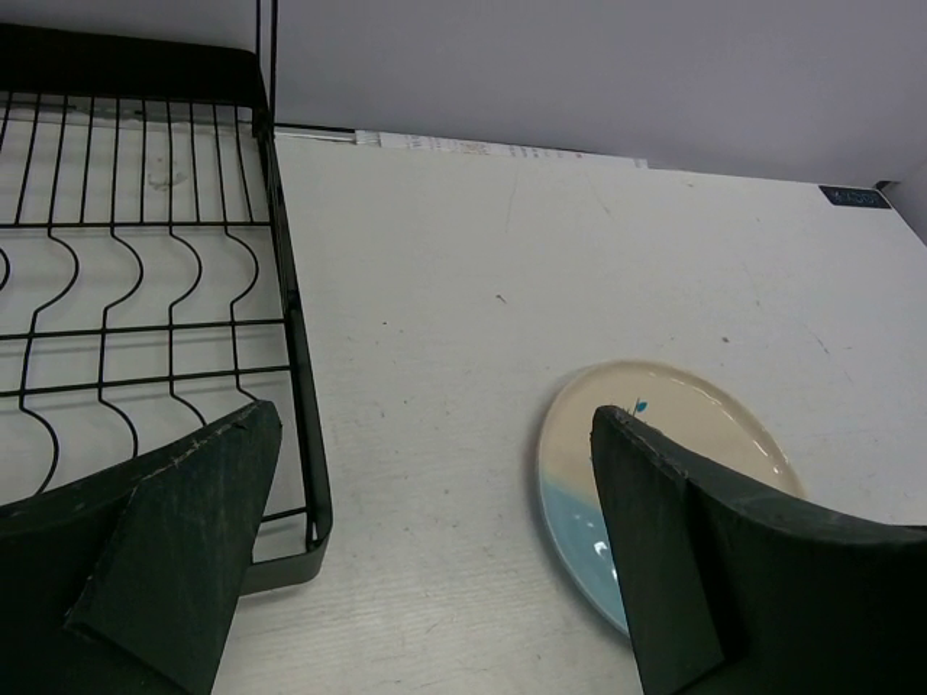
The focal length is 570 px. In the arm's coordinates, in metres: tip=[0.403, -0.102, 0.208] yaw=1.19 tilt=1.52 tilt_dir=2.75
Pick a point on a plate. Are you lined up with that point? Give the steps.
Plate: at (668, 397)
Going straight down, the gripper lands at: (338, 591)
Gap right in the picture ≈ 0.226 m
Gap up in the picture ≈ 0.152 m
Picture right, in the arm's axes = (cos(yaw), sin(yaw)) = (cos(1.19), sin(1.19)) = (0.372, 0.928)
Picture up, in the arm's axes = (-sin(yaw), cos(yaw)) = (-0.928, 0.372)
Move = gap right × picture right + gap up × picture up = 0.226 × (0.372, 0.928) + 0.152 × (-0.928, 0.372) = (-0.057, 0.266) m
Goal = tip + move = (0.403, -0.102) + (-0.057, 0.266) = (0.346, 0.164) m
Distance to move = √((-0.057)² + 0.266²) = 0.272 m
Lined up (within 0.02 m)? 0.272 ≥ 0.02, so no
